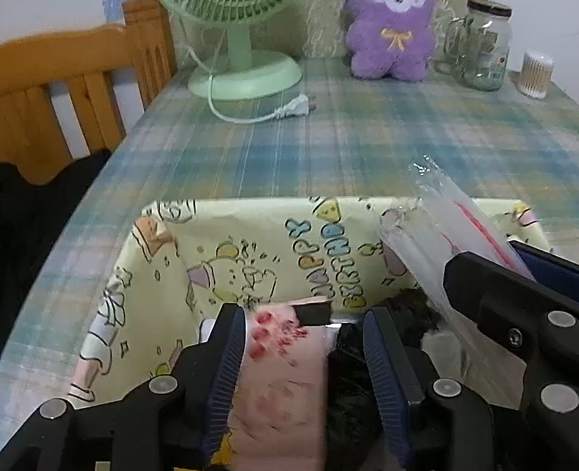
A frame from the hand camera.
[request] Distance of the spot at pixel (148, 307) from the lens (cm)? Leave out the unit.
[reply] 16.0
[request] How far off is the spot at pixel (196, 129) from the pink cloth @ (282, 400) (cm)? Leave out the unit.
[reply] 35.7
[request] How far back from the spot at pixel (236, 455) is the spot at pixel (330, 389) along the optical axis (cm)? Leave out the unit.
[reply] 2.2
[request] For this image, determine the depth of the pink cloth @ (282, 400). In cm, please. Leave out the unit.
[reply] 15.5
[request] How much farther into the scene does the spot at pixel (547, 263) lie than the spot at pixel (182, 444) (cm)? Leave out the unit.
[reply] 3.0
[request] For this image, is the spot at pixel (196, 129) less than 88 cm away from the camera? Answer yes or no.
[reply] yes
